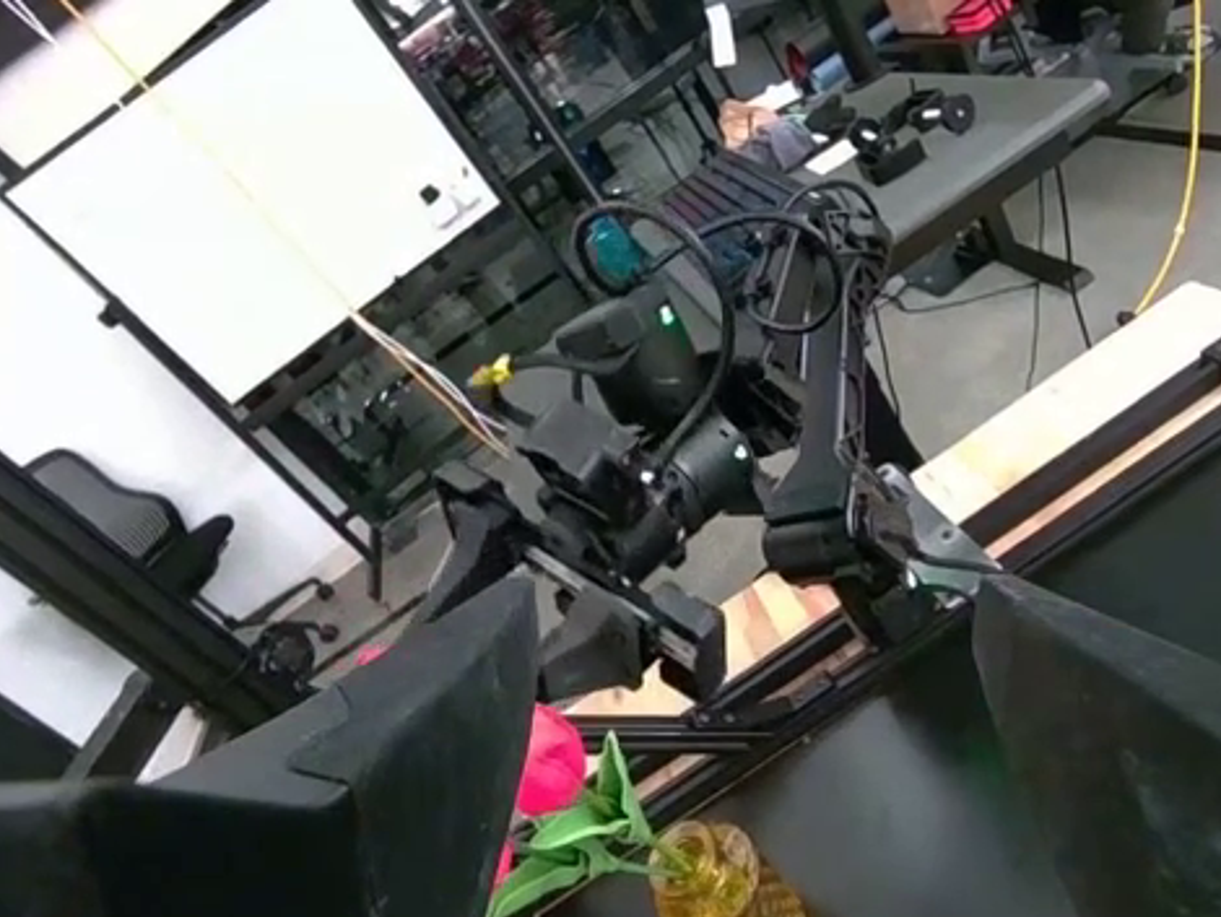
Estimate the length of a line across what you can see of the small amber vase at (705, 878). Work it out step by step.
True span: about 7.8 cm
Opposite edges: (653, 878), (780, 878)
Apparent span = 780 - 653 = 127 px
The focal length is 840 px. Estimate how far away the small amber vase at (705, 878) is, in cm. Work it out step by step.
Distance = focal length * true span / apparent span = 840 * 7.8 / 127 = 51.6 cm
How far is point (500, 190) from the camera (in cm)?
328.2
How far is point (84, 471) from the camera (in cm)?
307.1
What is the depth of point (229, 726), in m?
0.507
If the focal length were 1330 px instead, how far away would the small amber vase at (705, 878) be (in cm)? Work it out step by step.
Distance = focal length * true span / apparent span = 1330 * 7.8 / 127 = 81.7 cm
